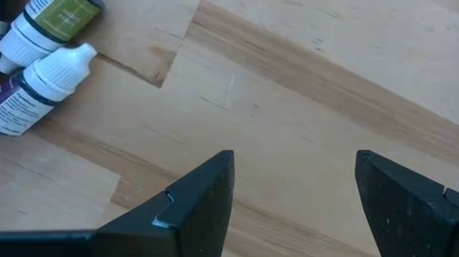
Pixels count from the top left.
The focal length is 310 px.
If the image were mistakenly rotated a full 360 degrees, which side of centre would the greenish label seen at <68, 12> land on, right or left?
Left.
Moving sideways at a steady speed, the white label seen at <11, 119> would exit the picture slowest by heading which way, right or left?
Right.
Which way, left or right, should you tell someone standing behind the camera and facing the same way to turn so the greenish label seen at <68, 12> is straight ahead?
Left.
